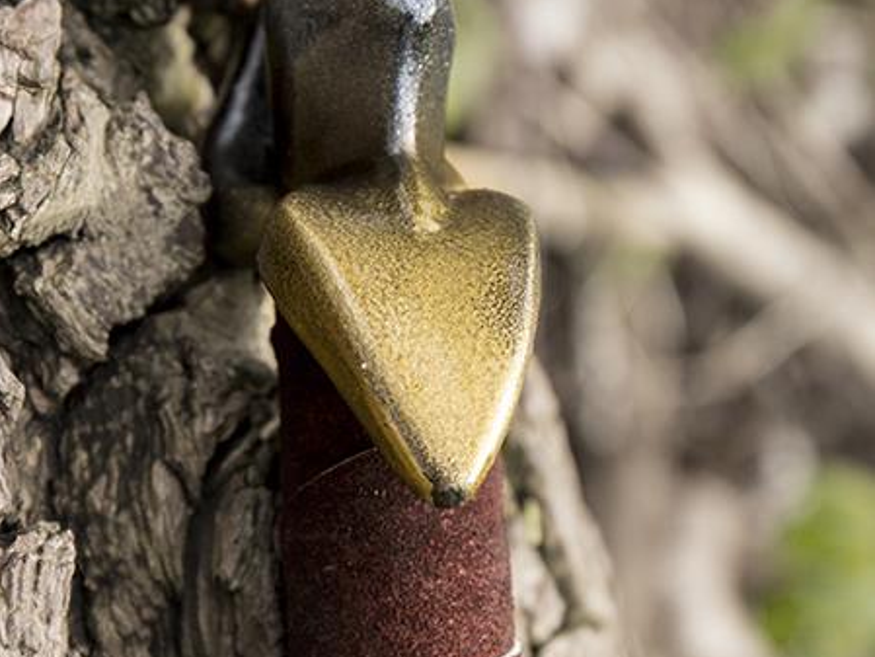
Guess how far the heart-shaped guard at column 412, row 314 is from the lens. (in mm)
375 millimeters

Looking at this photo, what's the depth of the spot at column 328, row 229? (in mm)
382 millimeters

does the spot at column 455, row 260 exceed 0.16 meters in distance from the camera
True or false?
true

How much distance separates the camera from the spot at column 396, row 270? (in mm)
379 millimeters

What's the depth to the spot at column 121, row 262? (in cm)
41 centimeters

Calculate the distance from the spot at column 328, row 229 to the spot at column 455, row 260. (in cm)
2 centimeters

